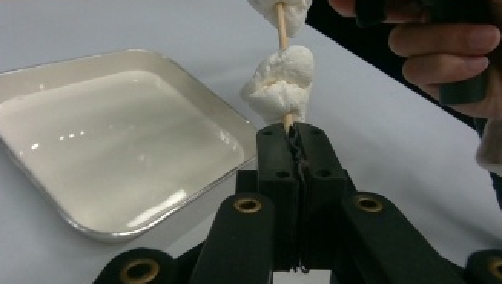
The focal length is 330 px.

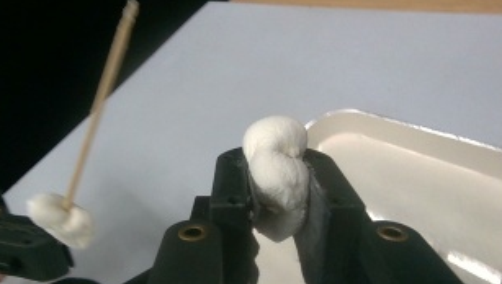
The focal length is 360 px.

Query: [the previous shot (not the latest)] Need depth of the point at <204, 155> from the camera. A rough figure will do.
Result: The point at <204, 155> has a depth from the camera of 252mm.
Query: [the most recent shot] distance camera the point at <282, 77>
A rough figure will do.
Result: The point at <282, 77> lies at roughly 349mm from the camera.
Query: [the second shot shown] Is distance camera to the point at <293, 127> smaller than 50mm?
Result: Nope
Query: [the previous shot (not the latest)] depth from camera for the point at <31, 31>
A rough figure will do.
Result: The camera sees the point at <31, 31> at a depth of 296mm.
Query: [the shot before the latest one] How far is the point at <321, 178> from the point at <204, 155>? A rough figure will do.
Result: distance from the point at <321, 178> to the point at <204, 155> is roughly 183mm
